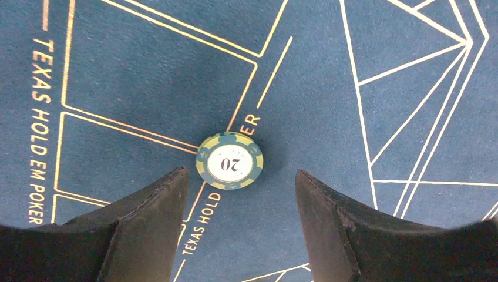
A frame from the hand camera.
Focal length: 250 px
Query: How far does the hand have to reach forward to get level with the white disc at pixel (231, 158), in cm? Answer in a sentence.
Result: In the gripper's forward direction, the gap from the tips to the white disc at pixel (231, 158) measures 0.8 centimeters.
